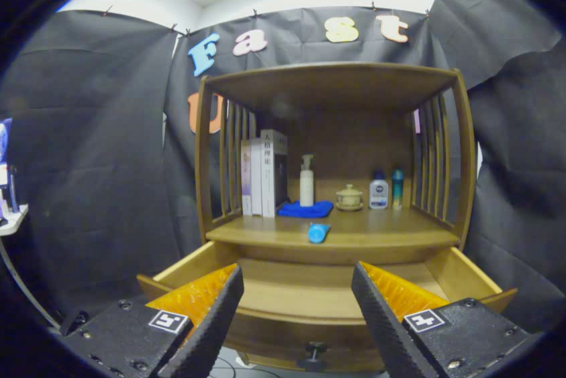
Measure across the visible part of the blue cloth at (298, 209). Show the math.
Actual size ≈ 14.7 cm
Edges: (278, 209), (331, 209)
Size in pixels = 331 - 278 = 53 px
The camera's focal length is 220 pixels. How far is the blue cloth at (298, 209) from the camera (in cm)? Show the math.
Depth = focal length * actual size / size in pixels = 220 * 14.7 / 53 = 61.0 cm
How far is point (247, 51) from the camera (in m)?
1.10
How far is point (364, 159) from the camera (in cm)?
68.3
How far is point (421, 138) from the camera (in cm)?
56.7
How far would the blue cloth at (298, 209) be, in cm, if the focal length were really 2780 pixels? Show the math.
Depth = focal length * actual size / size in pixels = 2780 * 14.7 / 53 = 771.1 cm
